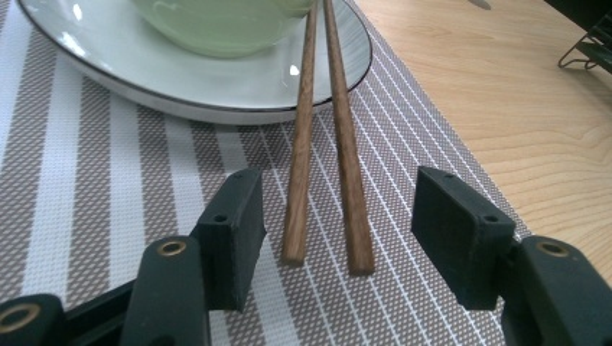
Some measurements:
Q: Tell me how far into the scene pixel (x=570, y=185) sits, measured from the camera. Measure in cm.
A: About 22.5 cm
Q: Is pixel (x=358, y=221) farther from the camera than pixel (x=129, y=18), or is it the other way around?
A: Pixel (x=129, y=18)
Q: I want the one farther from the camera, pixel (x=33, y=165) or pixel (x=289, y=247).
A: Pixel (x=33, y=165)
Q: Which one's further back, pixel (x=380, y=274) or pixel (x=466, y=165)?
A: Pixel (x=466, y=165)
